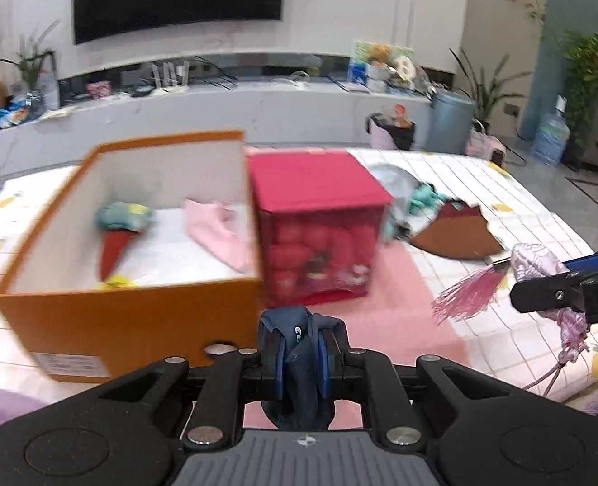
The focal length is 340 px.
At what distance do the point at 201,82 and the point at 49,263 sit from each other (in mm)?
1729

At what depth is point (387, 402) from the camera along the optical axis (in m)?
0.069

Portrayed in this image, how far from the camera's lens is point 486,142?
1.594 m

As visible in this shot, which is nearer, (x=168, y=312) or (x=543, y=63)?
(x=168, y=312)

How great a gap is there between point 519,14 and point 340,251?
2.602 m

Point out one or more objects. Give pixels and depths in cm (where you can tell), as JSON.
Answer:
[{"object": "pink cloth", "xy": [218, 235], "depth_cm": 41.3}, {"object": "bed", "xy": [545, 230], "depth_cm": 48.5}, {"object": "pink tassel", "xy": [467, 294]}, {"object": "dark navy cloth", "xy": [299, 370], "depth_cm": 10.5}]

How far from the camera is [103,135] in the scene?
1.591 meters

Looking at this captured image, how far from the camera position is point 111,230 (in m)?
0.388

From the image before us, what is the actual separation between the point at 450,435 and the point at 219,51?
202.1 cm

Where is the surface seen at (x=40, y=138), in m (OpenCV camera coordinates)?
(-1.517, -0.631, 1.494)

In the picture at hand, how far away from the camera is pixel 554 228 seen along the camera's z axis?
0.492 metres

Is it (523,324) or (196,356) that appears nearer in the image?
(196,356)

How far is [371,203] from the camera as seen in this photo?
0.279 meters

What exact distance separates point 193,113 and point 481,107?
5.816 feet

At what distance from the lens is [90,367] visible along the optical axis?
218 mm

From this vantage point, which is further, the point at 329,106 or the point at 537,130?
the point at 537,130

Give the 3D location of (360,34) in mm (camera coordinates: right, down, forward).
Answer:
(355, -1233, 1702)

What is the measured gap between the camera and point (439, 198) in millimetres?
505
